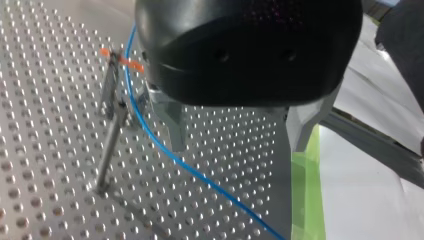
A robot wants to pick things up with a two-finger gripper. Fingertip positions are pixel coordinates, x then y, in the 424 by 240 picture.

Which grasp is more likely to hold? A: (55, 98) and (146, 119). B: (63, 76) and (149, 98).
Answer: B

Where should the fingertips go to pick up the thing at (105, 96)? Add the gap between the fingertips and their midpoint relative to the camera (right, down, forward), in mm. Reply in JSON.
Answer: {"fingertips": [[65, 93], [150, 90]], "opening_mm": 57, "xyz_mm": [-71, -26, 208]}

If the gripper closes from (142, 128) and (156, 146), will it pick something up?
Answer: No

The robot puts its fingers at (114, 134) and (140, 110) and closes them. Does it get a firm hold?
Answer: No

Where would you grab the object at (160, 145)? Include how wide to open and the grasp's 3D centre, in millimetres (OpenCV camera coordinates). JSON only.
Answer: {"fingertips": [[141, 144], [156, 130]], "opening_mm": 29, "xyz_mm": [-78, 9, 360]}

